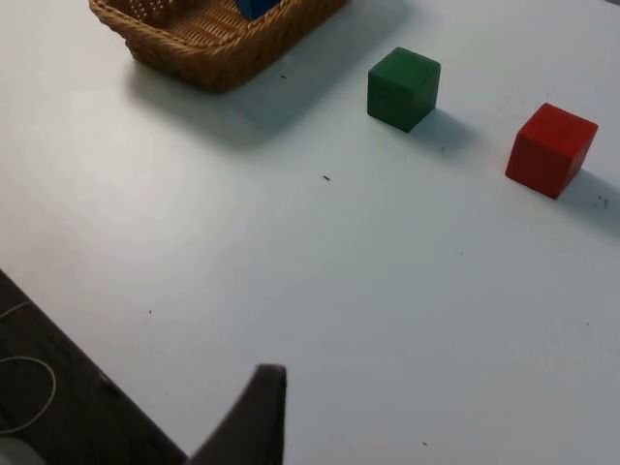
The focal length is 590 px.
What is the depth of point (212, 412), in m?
0.408
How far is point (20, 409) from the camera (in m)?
1.229
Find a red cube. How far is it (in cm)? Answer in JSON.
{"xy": [549, 149], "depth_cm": 48.2}
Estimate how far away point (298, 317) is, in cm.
45.1
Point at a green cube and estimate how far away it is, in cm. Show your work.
Position in the image: (403, 88)
Opposite edges: (387, 123), (417, 53)
Apparent size = sqrt((417 - 387)^2 + (123 - 53)^2) = 76 px
True size ≈ 7.0 cm
Distance = focal length * true size / apparent size = 590 * 7.0 / 76 = 54.3 cm
